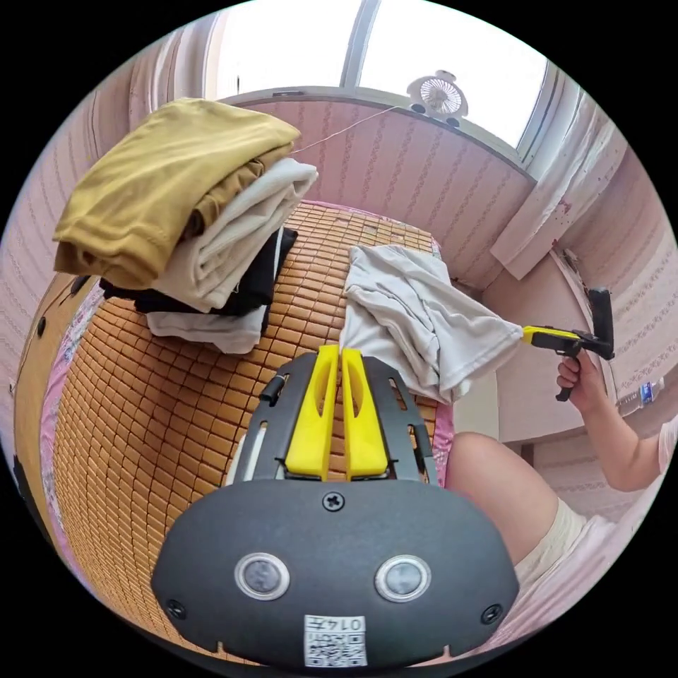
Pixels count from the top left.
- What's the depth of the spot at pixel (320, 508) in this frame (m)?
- 0.044 meters.
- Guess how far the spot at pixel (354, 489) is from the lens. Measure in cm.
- Depth: 4.9 centimeters.
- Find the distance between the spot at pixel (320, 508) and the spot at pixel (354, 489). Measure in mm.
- 11 millimeters or so.
